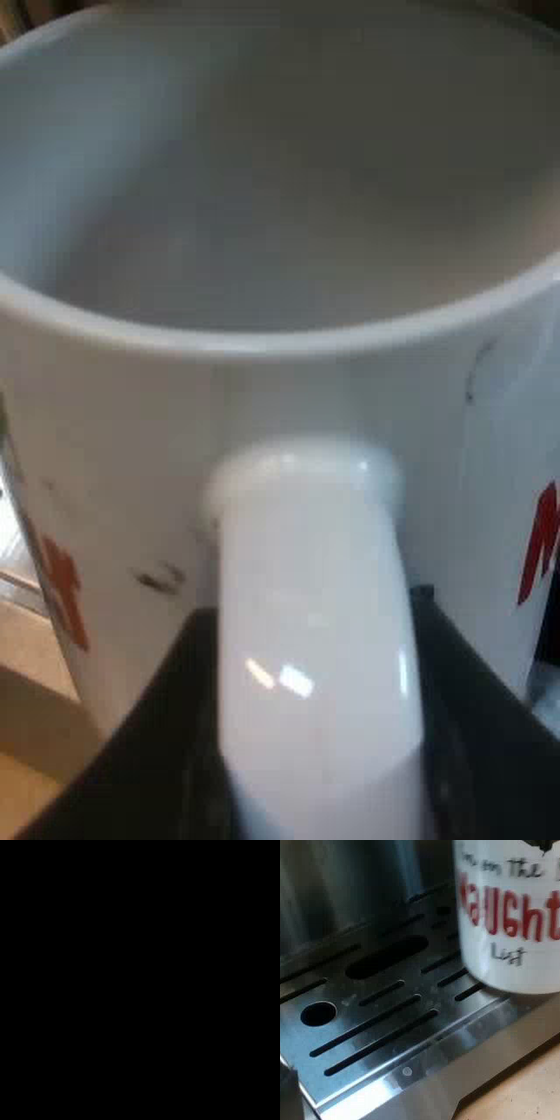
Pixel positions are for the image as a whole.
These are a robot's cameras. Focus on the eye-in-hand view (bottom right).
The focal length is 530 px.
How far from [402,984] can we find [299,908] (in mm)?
77

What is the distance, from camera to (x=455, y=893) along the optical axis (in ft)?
1.210

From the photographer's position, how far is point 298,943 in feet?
1.070

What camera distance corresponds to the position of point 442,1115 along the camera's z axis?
0.274m

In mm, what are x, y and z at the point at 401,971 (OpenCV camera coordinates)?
(-11, -5, 308)

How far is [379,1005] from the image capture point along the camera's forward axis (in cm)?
28.8

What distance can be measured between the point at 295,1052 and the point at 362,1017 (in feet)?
0.127

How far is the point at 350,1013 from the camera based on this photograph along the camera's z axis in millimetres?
285

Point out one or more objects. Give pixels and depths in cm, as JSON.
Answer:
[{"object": "wooden counter", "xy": [550, 1108], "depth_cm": 29.3}, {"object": "white mug", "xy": [524, 908], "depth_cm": 23.5}, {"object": "espresso machine", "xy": [333, 848], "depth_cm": 30.9}]

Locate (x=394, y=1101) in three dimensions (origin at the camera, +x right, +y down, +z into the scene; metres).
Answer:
(-0.012, 0.057, 0.246)

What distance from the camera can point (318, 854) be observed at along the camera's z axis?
0.306 meters

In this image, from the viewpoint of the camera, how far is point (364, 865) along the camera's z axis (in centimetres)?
32.9

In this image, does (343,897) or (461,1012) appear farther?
(343,897)

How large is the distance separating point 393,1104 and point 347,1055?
1.40 inches

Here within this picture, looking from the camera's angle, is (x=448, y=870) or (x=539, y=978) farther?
(x=448, y=870)

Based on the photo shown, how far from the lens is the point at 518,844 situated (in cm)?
21.3

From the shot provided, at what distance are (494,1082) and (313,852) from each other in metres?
0.169

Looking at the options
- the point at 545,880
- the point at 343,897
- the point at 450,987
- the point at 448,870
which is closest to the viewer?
the point at 545,880
